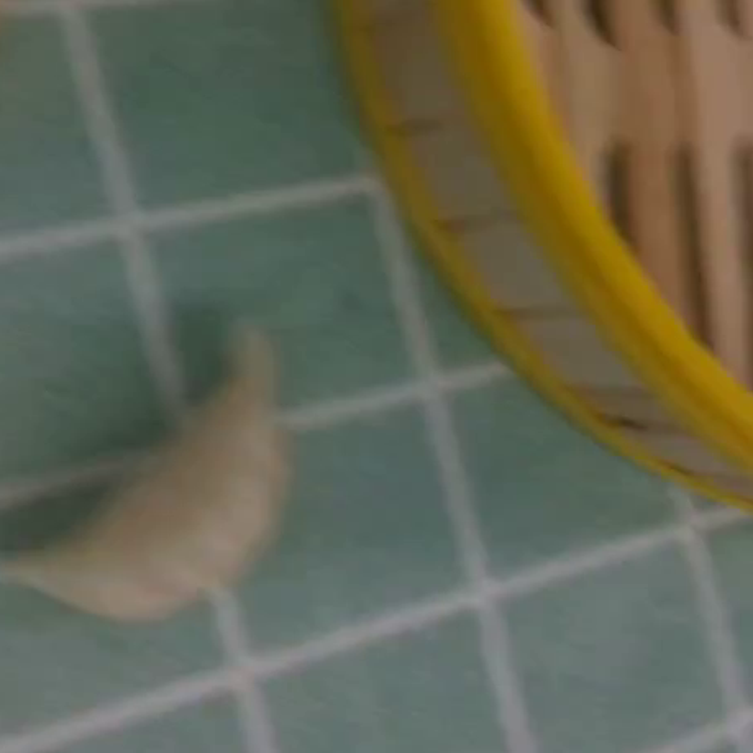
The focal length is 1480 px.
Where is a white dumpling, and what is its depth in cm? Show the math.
Pixel: (177, 537)
Edges: (143, 468), (244, 571)
Apparent span = sqrt((244 - 143)^2 + (571 - 468)^2) = 144 px
Actual span ≈ 2.6 cm
Depth = focal length * actual span / apparent span = 1480 * 2.6 / 144 = 26.7 cm
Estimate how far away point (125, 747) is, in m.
0.260
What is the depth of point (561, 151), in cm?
24.0
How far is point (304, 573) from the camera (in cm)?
27.6
